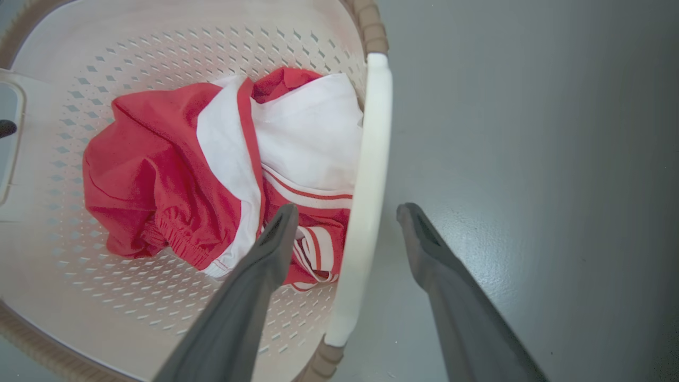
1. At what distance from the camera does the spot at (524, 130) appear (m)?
0.205
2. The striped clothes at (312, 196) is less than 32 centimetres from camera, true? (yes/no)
Yes
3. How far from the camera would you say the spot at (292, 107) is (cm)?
19.4
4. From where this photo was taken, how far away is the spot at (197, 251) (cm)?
19.4
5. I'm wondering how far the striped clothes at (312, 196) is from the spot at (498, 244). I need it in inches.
5.9
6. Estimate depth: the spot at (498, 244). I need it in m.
0.201
